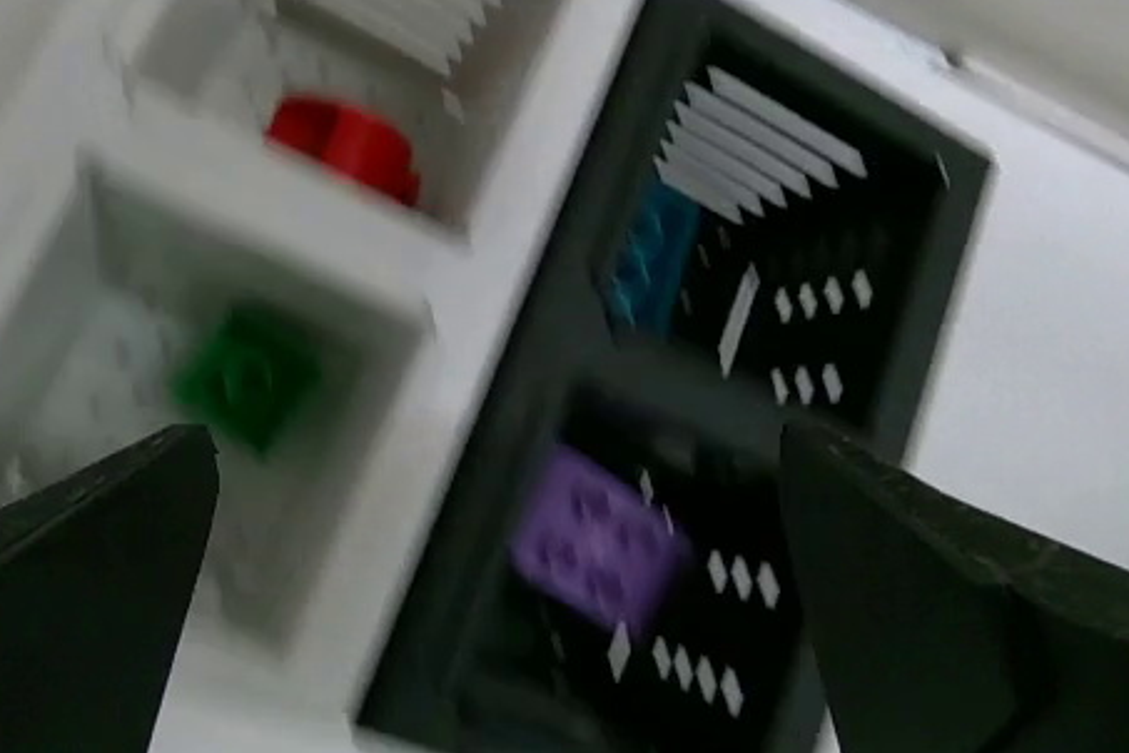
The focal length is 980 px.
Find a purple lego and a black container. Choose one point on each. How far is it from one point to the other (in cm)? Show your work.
Purple lego: at (601, 549), depth ≈ 25.9 cm
Black container: at (639, 367), depth ≈ 22.0 cm
Gap across the image ≈ 5.0 cm
Depth gap = 25.9 - 22.0 = 3.9 cm
Total distance = sqrt(gap across the image^2 + depth gap^2) = sqrt(5.0^2 + 3.9^2) = 6.3 cm
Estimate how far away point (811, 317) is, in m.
0.285
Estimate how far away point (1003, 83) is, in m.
0.443
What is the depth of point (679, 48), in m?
0.232
